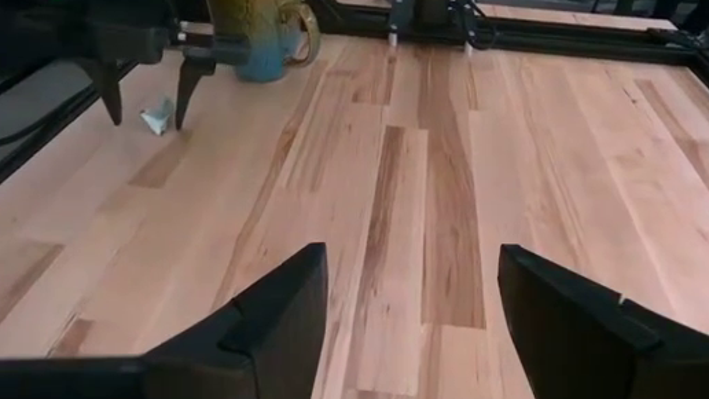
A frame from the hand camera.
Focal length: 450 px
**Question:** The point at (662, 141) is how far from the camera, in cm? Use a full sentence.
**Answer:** From the lens, the point at (662, 141) is about 45.2 cm away.

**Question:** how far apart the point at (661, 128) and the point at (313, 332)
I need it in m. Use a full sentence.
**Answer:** The distance from the point at (661, 128) to the point at (313, 332) is 0.525 m.

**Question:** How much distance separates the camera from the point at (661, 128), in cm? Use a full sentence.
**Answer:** From where the picture was taken, the point at (661, 128) is about 47.0 cm away.

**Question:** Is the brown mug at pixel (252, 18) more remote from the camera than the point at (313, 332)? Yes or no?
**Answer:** yes

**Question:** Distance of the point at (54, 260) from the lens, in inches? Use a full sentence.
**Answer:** The point at (54, 260) sits 12.9 in from the camera.

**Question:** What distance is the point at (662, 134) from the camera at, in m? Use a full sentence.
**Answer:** In camera coordinates, the point at (662, 134) has a depth of 0.463 m.

